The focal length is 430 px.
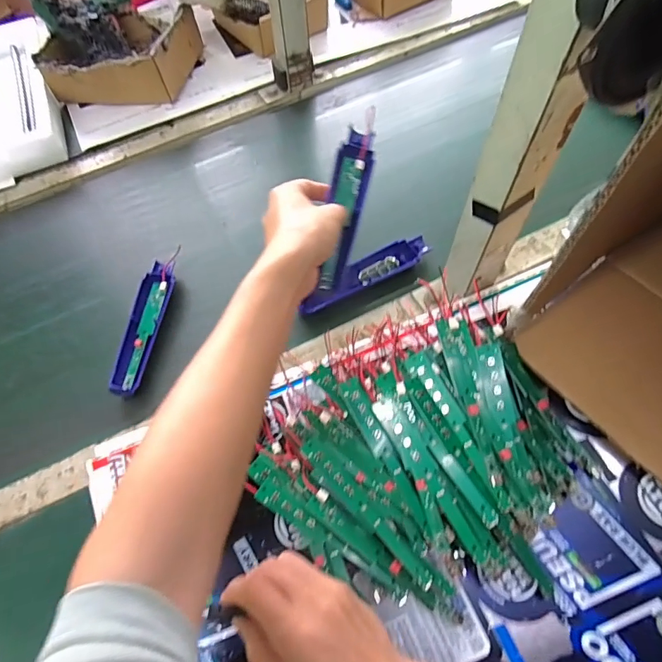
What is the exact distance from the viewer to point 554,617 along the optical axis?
323 mm

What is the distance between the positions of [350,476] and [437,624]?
0.413 feet

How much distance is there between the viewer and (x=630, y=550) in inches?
13.64

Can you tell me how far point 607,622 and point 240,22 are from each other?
0.891 meters

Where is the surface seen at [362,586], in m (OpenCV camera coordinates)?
(0.024, 0.207, 0.339)

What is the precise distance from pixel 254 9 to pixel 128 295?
55.4 cm

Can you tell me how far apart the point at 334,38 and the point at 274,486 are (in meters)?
0.771

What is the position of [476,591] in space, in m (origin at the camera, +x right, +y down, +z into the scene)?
(0.113, 0.205, 0.335)

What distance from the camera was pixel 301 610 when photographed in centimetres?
26.7

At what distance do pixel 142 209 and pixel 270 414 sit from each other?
1.198 ft

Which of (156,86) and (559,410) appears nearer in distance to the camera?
(559,410)

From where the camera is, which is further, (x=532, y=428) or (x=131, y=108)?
(x=131, y=108)

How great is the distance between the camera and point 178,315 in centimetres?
49.5

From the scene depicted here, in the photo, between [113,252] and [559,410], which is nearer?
[559,410]

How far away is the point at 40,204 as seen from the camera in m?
0.590

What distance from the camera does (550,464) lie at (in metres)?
0.366

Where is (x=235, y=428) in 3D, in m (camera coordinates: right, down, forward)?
(-0.058, 0.059, 0.254)

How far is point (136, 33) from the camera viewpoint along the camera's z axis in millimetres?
756

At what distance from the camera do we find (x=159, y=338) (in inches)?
18.70

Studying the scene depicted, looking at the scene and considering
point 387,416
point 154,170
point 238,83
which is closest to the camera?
point 387,416

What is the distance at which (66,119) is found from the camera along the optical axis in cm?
68.8

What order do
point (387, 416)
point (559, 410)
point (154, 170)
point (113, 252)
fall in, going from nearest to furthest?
point (387, 416)
point (559, 410)
point (113, 252)
point (154, 170)

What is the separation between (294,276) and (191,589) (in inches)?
8.19
